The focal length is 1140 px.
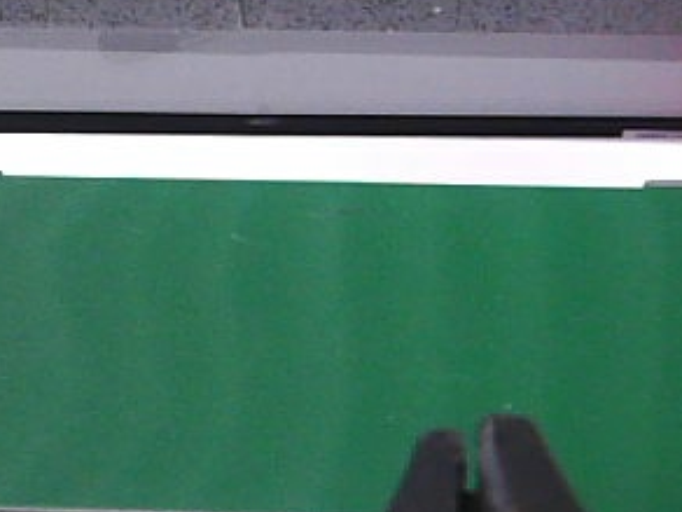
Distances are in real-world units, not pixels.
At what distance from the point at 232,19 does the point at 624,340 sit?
0.29m

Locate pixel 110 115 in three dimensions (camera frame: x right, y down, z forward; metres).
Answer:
(-0.113, -0.070, 0.584)

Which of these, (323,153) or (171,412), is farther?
(323,153)

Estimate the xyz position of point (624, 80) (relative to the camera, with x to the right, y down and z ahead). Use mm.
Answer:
(131, -81, 516)

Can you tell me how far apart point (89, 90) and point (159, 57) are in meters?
0.04

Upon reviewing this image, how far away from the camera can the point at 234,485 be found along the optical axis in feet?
0.85

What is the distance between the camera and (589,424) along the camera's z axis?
0.26 metres

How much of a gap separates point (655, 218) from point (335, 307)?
101 mm

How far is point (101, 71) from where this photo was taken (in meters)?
0.57

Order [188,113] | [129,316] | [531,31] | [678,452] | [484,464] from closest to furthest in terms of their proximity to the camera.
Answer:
[484,464]
[678,452]
[129,316]
[531,31]
[188,113]

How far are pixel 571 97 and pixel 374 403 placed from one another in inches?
11.49

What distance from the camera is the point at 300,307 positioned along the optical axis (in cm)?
31.4

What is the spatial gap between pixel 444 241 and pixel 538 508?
24.4 centimetres

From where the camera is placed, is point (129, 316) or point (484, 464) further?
point (129, 316)

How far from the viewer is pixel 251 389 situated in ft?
0.94

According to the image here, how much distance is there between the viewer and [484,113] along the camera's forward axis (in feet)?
1.78

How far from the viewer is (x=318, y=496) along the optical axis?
0.25 meters

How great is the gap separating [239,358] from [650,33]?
27.5cm

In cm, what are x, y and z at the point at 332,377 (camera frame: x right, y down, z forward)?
(-0.2, 3.0, 28.8)

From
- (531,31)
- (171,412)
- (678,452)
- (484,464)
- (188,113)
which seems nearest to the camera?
(484,464)

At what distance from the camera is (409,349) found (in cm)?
29.4

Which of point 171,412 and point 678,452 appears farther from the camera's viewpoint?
point 171,412

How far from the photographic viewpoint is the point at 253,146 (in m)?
0.55
